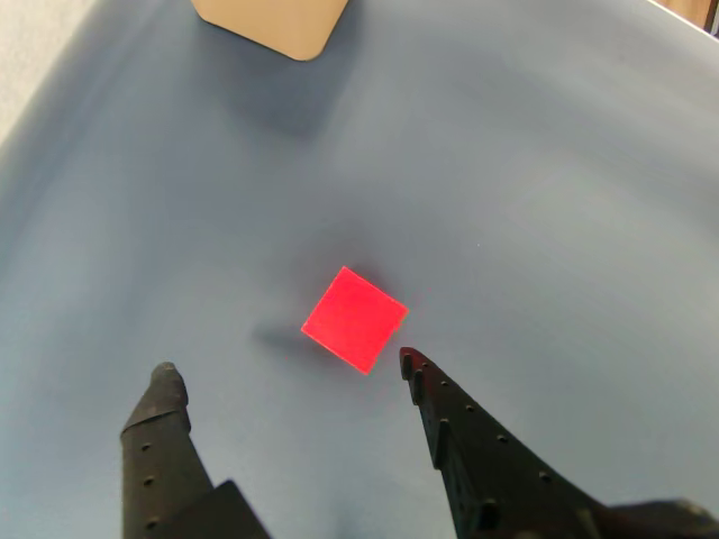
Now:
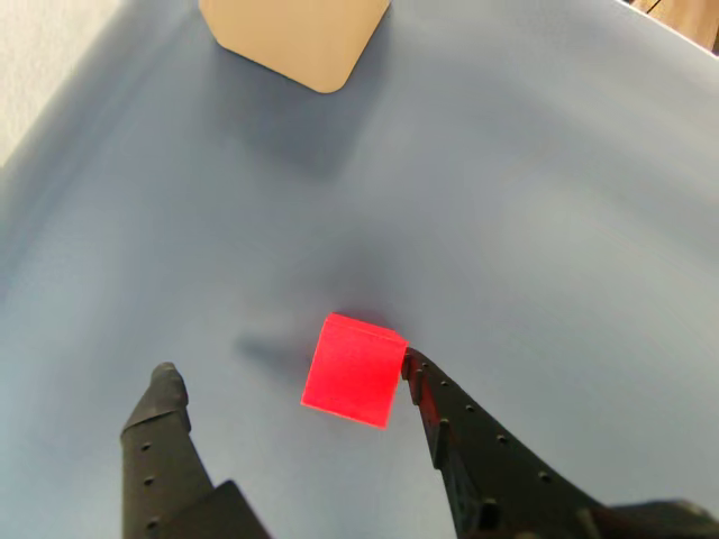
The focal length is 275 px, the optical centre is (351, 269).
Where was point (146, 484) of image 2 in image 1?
on the gripper
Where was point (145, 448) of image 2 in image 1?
on the gripper
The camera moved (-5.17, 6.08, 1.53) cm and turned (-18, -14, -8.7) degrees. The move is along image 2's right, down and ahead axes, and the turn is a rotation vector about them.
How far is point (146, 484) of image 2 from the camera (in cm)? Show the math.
Same point in image 1: it moves with the camera, so can't triangulate
Estimated depth: about 6.3 cm
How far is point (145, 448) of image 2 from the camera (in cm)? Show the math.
Same point in image 1: it moves with the camera, so can't triangulate
Estimated depth: about 7.3 cm
